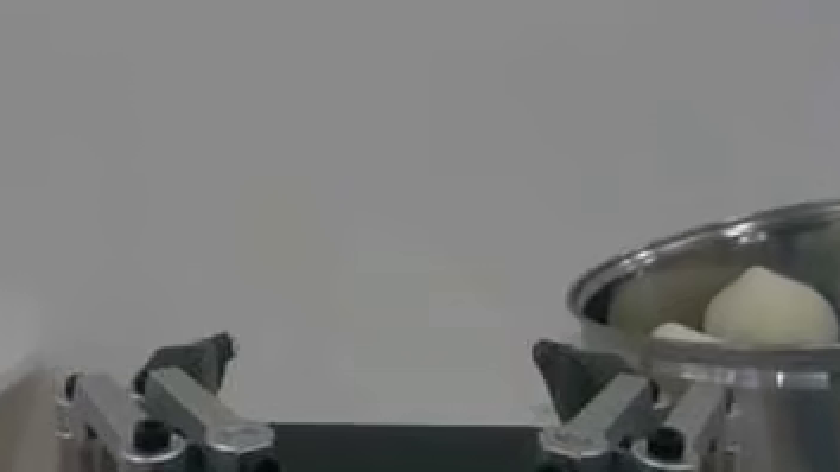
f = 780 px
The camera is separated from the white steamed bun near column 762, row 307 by 48 centimetres.
